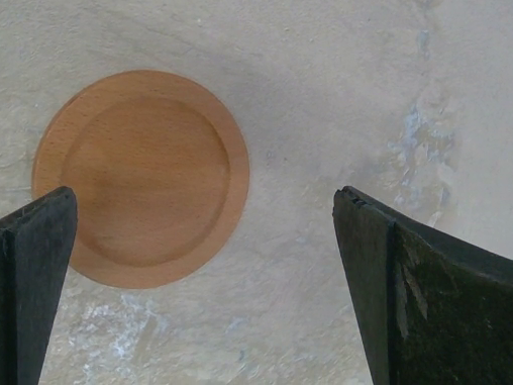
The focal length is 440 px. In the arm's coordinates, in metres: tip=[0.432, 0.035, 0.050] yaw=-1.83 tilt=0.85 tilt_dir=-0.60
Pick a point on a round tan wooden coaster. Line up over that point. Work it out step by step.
Round tan wooden coaster: pixel (142, 146)
Going straight down, the gripper lands at: (170, 176)
Gap right in the picture ≈ -0.012 m
Gap up in the picture ≈ 0.014 m
Picture right, in the arm's axes = (cos(yaw), sin(yaw)) = (cos(-1.83), sin(-1.83)) = (-0.256, -0.967)
Picture up, in the arm's axes = (-sin(yaw), cos(yaw)) = (0.967, -0.256)
Move = gap right * picture right + gap up * picture up = -0.012 * (-0.256, -0.967) + 0.014 * (0.967, -0.256) = (0.017, 0.008) m
Goal = tip + move = (0.432, 0.035) + (0.017, 0.008) = (0.449, 0.043) m
Length of the move = sqrt(0.017^2 + 0.008^2) = 0.019 m
Lined up before the move (within 0.02 m)? 0.019 < 0.02, so yes
